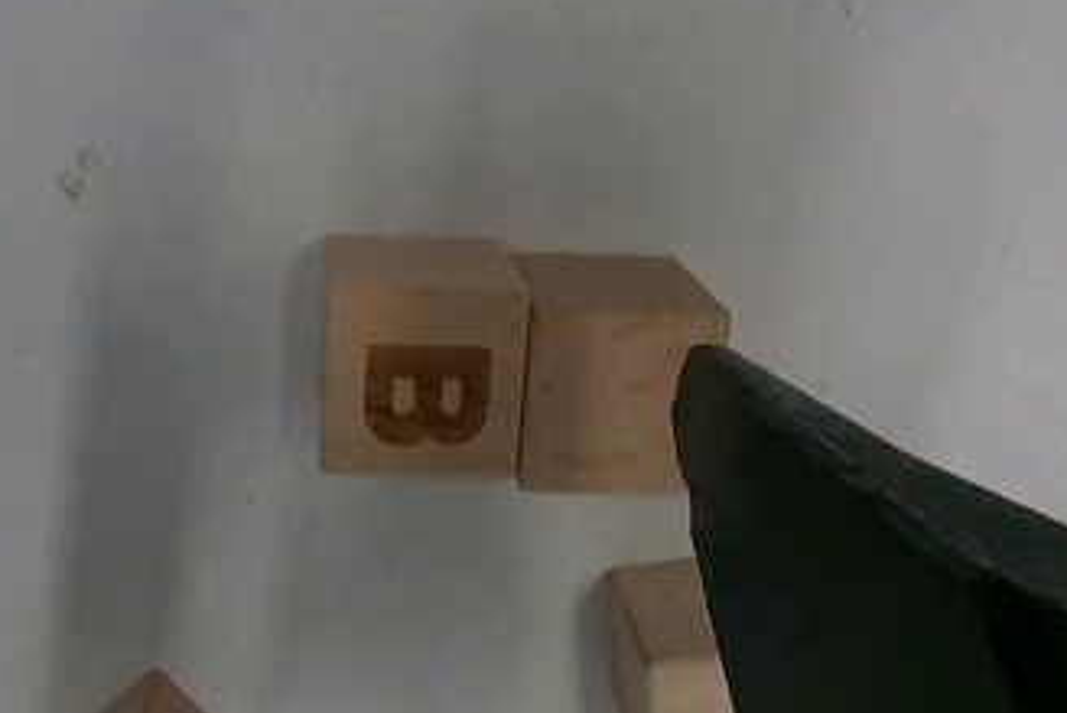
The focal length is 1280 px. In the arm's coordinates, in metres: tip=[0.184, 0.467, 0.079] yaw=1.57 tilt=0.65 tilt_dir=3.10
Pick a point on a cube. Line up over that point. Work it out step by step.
Cube: at (619, 323)
Spot straight below the gripper: (310, 250)
Error right in the image: about 0.045 m
Error up in the image: about -0.006 m
Image right, in the arm's axes = (cos(yaw), sin(yaw)) = (cos(1.57), sin(1.57)) = (0.001, 1.000)
Image up, in the arm's axes = (-sin(yaw), cos(yaw)) = (-1.000, 0.001)
Move = error right * image right + error up * image up = 0.045 * (0.001, 1.000) + (-0.006) * (-1.000, 0.001) = (0.006, 0.045) m
Target = tip + move = (0.184, 0.467) + (0.006, 0.045) = (0.190, 0.512) m
Distance to move = sqrt(0.006^2 + 0.045^2) = 0.045 m
Lined up already (within 0.02 m)? 0.045 >= 0.02, so no
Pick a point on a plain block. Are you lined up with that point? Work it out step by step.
Plain block: at (668, 672)
Spot straight below the gripper: (310, 250)
Error right in the image: about 0.056 m
Error up in the image: about -0.064 m
Image right, in the arm's axes = (cos(yaw), sin(yaw)) = (cos(1.57), sin(1.57)) = (0.001, 1.000)
Image up, in the arm's axes = (-sin(yaw), cos(yaw)) = (-1.000, 0.001)
Move = error right * image right + error up * image up = 0.056 * (0.001, 1.000) + (-0.064) * (-1.000, 0.001) = (0.064, 0.056) m
Target = tip + move = (0.184, 0.467) + (0.064, 0.056) = (0.248, 0.523) m
Distance to move = sqrt(0.064^2 + 0.056^2) = 0.085 m
Lined up (within 0.02 m)? 0.085 >= 0.02, so no
